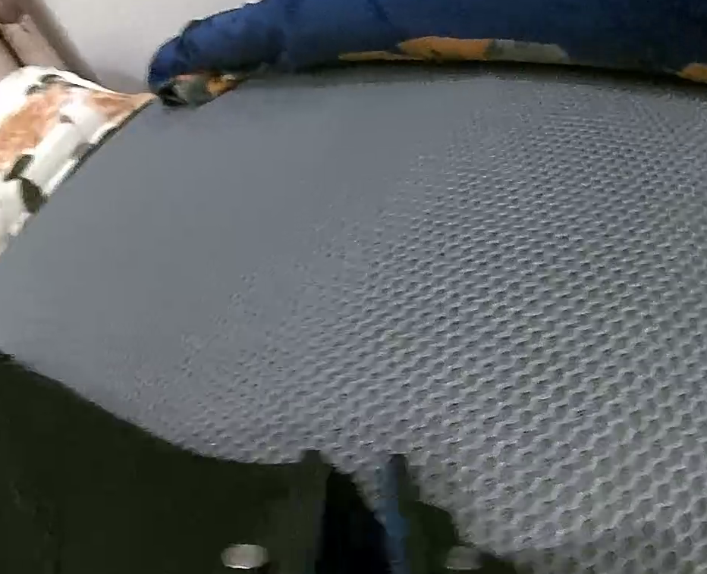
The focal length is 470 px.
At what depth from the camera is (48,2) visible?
68.3 centimetres

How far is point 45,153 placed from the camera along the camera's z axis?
0.52 metres

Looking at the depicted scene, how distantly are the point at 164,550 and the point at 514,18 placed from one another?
0.901 feet

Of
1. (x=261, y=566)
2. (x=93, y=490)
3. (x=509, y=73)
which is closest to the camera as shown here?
(x=261, y=566)

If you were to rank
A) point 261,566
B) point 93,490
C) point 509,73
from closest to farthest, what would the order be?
point 261,566, point 93,490, point 509,73

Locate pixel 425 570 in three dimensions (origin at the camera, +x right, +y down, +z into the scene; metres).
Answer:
(0.012, 0.048, 0.069)

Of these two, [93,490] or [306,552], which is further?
[93,490]

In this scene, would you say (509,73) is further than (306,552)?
Yes

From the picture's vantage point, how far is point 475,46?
236 millimetres

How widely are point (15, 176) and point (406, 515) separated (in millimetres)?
656

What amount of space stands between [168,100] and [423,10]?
346mm

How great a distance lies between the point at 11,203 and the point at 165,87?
10.36 inches

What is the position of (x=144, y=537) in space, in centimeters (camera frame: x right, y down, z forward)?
(-6.3, 7.2, 11.4)

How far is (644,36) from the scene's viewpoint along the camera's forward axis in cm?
16.9

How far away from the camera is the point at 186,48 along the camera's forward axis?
41.3cm

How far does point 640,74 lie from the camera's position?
0.635ft

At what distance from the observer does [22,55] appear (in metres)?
0.71

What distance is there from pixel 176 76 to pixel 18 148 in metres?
0.29

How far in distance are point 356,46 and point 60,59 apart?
0.87 metres

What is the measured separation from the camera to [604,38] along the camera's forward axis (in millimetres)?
184

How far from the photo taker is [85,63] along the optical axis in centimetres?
79.5

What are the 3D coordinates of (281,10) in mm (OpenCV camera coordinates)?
(-53, -206, 301)
